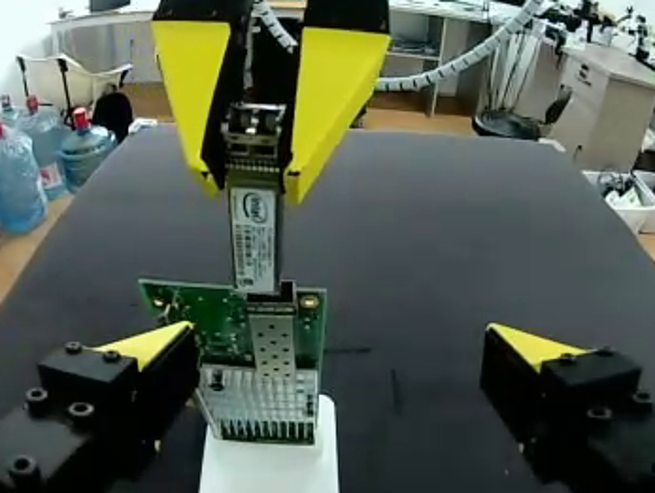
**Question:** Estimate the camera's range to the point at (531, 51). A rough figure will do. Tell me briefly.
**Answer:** Estimated at 186cm.

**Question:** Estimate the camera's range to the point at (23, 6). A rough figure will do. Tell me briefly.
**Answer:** Estimated at 151cm.

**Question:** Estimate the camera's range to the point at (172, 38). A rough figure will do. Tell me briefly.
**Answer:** Estimated at 10cm.

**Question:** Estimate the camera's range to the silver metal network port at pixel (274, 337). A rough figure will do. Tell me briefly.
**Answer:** Estimated at 14cm.

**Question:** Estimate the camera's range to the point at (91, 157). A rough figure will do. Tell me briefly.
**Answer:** Estimated at 128cm.

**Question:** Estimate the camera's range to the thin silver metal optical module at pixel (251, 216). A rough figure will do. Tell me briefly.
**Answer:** Estimated at 11cm.

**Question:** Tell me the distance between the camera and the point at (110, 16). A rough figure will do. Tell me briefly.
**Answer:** Looks like 179cm.

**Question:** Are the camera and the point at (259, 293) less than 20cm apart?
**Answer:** Yes

